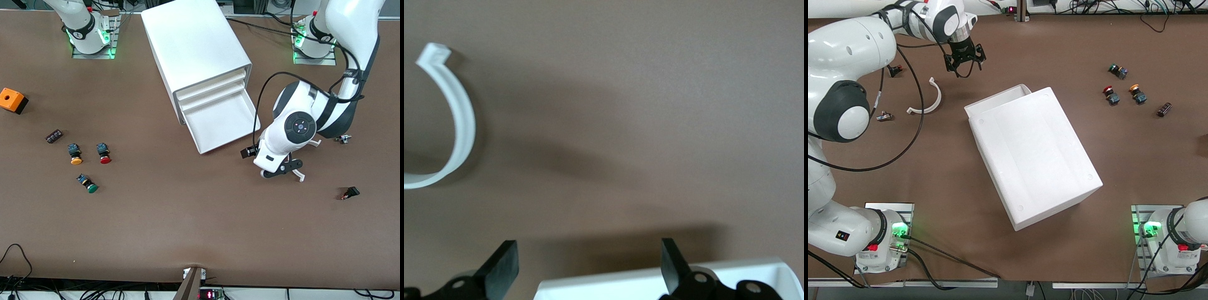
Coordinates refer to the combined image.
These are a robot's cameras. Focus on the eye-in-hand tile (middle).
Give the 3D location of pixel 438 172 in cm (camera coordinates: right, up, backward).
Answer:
(-19.1, -2.2, -27.4)

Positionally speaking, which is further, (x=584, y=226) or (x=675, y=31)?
(x=584, y=226)

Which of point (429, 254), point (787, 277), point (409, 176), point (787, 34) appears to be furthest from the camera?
point (429, 254)

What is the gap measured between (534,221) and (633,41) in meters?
0.246

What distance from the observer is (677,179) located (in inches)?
11.69

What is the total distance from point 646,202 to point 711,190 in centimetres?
8.2

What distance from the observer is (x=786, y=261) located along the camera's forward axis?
334 millimetres

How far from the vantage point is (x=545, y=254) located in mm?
328

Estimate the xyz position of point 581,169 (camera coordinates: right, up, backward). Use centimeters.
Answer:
(-2.9, -2.0, -29.3)

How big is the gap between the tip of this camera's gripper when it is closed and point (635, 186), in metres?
0.144

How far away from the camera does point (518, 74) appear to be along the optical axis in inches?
10.24

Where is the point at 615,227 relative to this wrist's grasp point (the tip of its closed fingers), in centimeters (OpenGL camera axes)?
(2.3, -3.5, -15.2)

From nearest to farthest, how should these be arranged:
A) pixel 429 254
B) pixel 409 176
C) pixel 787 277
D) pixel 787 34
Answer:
1. pixel 787 277
2. pixel 787 34
3. pixel 409 176
4. pixel 429 254

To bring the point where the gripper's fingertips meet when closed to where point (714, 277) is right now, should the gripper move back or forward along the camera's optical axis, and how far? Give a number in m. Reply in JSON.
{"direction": "back", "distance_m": 0.052}

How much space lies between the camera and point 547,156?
0.944 feet

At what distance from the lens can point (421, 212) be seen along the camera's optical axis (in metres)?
0.308

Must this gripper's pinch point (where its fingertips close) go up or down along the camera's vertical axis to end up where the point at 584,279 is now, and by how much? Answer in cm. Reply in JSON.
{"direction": "down", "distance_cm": 6.5}

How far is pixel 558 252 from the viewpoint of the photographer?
32.7cm

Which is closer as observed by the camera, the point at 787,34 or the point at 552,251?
the point at 787,34

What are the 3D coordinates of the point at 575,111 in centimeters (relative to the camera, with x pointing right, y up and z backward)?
(-3.4, 4.6, -27.2)

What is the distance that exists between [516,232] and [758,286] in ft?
0.952

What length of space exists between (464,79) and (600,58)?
0.149 m

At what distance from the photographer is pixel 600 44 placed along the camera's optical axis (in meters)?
0.252

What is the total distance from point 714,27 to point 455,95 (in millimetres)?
277

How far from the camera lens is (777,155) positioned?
289 mm

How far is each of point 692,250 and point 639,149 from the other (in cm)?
16.3

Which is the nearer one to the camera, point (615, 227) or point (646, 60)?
point (646, 60)
